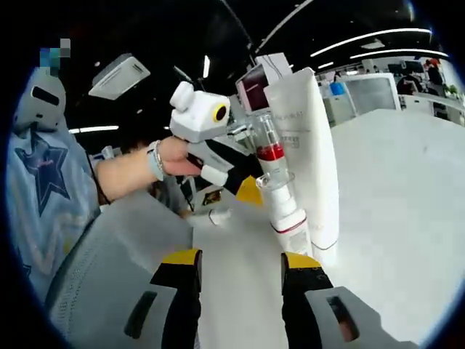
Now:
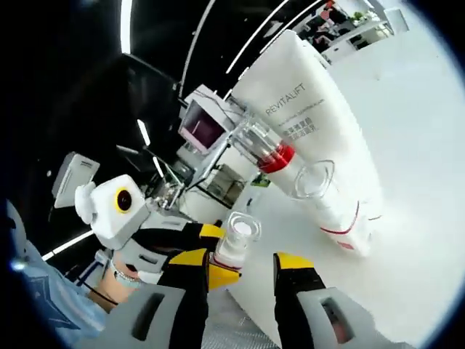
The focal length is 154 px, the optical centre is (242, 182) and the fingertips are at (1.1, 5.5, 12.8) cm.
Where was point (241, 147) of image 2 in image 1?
[252, 133]
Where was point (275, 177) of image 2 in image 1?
[264, 164]
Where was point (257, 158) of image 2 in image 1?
[258, 145]
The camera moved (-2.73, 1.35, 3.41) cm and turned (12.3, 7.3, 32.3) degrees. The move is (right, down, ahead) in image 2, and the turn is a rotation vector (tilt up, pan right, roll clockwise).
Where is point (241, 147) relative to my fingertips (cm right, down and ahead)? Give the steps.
In image 1: (252, 133)
Lens distortion: small
Corrected for the turn = (252, 133) rotated by (-12.3, -7.3, -32.3) degrees = (215, 173)
Parallax in x = 215 - 241 = -26 px
Pixels from centre = 215 - 242 = -27 px
Depth = (focal length * move right - pixels from centre * move ahead) / parallax = (154 * (-2.73) - (-27) * 3.41) / (-26) = (-420.42 - (-92.07)) / (-26) = -328.35 / (-26) = 12.6 cm
Right of the camera = (x - centre x) * depth / focal length = (241 - 242) * 12.6 / 154 = -0.1 cm
Down from the camera = (y - centre y) * depth / focal length = (147 - 182) * 12.6 / 154 = -2.9 cm
Offset = (right, down, depth) - fingertips = (-0.1, -2.9, 12.6) - (1.1, 5.5, 12.8) = (-1.2, -8.4, -0.2) cm
Between the fingers? no
